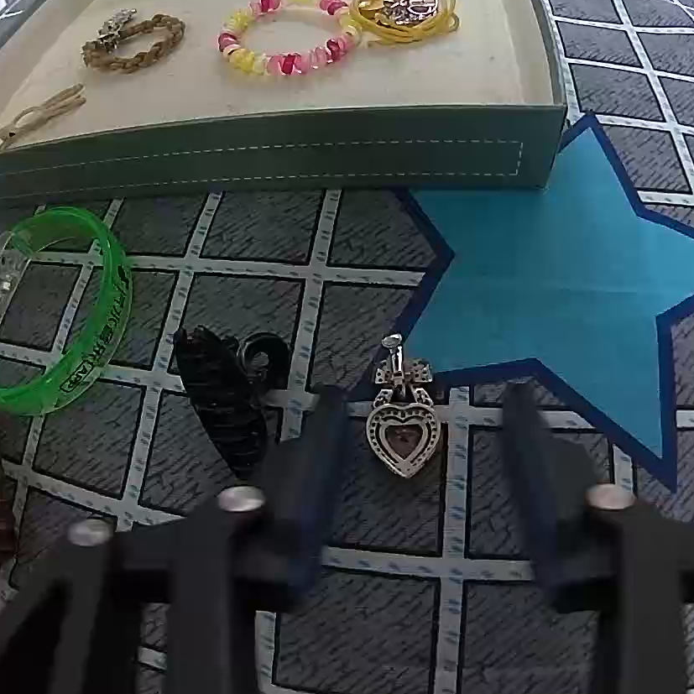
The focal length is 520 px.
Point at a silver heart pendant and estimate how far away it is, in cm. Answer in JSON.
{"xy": [404, 430], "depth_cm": 12.2}
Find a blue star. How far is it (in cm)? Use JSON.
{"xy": [571, 279], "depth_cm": 14.8}
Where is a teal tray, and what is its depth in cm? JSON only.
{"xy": [235, 170], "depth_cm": 15.8}
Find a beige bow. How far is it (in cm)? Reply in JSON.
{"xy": [38, 116], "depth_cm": 19.2}
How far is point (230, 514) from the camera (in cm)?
7.0
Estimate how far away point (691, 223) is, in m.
0.159
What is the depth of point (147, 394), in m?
0.129
